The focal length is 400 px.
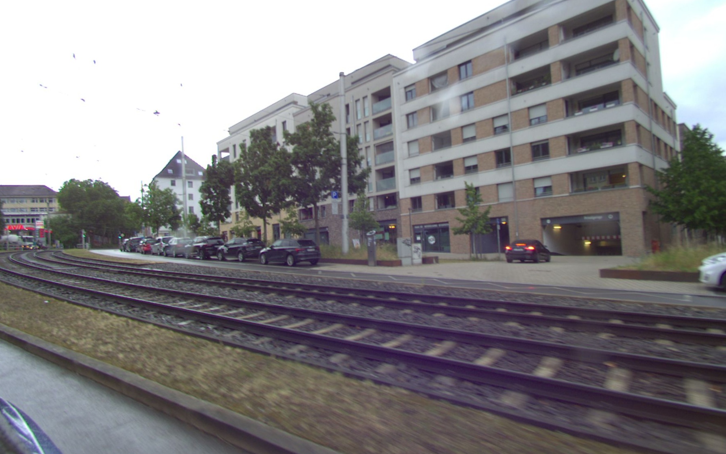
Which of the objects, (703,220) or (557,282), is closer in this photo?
(557,282)

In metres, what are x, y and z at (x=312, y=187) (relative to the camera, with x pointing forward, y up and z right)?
(27.64, 2.67, -3.49)

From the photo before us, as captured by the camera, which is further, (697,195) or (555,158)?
(555,158)

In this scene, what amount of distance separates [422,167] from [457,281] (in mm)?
28552

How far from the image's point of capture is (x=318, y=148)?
2292 cm

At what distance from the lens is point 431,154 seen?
133ft

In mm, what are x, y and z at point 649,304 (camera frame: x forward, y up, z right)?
(8163, -1486, 5625)

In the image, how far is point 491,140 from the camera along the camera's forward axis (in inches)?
1422

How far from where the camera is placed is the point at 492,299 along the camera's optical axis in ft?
31.5

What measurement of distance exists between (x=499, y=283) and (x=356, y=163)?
13847 millimetres

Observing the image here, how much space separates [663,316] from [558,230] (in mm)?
31208

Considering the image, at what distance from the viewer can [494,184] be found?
36.0m

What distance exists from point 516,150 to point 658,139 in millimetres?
12156

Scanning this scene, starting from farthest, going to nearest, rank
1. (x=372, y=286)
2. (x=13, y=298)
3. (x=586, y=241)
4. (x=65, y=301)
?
(x=586, y=241)
(x=372, y=286)
(x=13, y=298)
(x=65, y=301)

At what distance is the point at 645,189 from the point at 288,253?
26.1 m

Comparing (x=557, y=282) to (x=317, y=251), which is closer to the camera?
(x=557, y=282)

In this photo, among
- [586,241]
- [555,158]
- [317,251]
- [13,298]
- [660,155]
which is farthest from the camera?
[586,241]

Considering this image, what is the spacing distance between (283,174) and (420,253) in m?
11.1

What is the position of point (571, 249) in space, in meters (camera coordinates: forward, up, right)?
(37.77, -2.00, 19.06)

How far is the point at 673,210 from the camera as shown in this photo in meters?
28.4

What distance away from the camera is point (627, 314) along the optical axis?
716 cm

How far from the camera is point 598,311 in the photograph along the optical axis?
7.44m

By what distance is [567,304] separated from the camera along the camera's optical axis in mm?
8648
